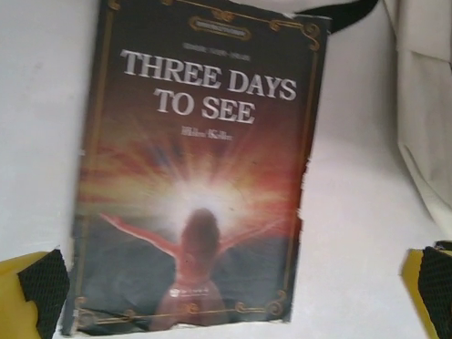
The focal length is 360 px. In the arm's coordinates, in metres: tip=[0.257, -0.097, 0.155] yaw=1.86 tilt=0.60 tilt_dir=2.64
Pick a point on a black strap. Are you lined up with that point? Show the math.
Black strap: pixel (364, 7)
Going straight down, the gripper lands at: (145, 189)
Error right in the image ≈ 0.168 m
Error up in the image ≈ 0.123 m
Image right, in the arm's axes = (cos(yaw), sin(yaw)) = (cos(1.86), sin(1.86)) = (-0.285, 0.958)
Image up, in the arm's axes = (-sin(yaw), cos(yaw)) = (-0.958, -0.285)
Move = error right * image right + error up * image up = 0.168 * (-0.285, 0.958) + 0.123 * (-0.958, -0.285) = (-0.166, 0.126) m
New position = tip + move = (0.257, -0.097) + (-0.166, 0.126) = (0.091, 0.029) m
Distance to move = sqrt((-0.166)^2 + 0.126^2) = 0.208 m
Lined up (within 0.02 m)? 0.208 >= 0.02, so no
